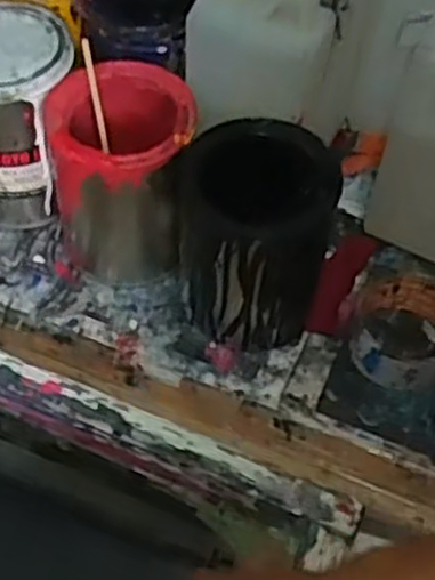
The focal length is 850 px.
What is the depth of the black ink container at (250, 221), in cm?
63.2
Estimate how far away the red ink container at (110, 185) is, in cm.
66.3
